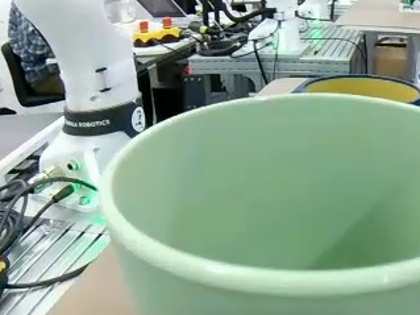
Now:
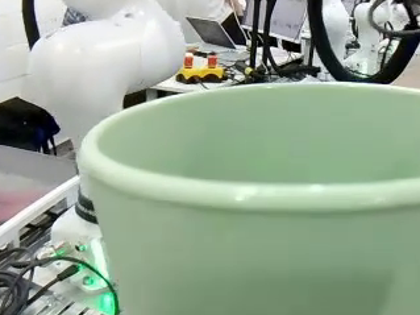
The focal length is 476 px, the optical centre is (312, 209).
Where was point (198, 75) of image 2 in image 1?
[155, 38]
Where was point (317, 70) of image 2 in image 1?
[272, 12]
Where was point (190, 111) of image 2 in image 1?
moved
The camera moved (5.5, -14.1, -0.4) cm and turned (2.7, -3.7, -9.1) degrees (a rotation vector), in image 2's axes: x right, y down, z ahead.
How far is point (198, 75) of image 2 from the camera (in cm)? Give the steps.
Same point in image 1: (155, 38)
Lens distortion: too large to triangulate
Depth ≈ 172.1 cm
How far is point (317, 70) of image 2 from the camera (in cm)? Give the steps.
Same point in image 1: (272, 12)
Lens distortion: too large to triangulate
Depth ≈ 166.1 cm
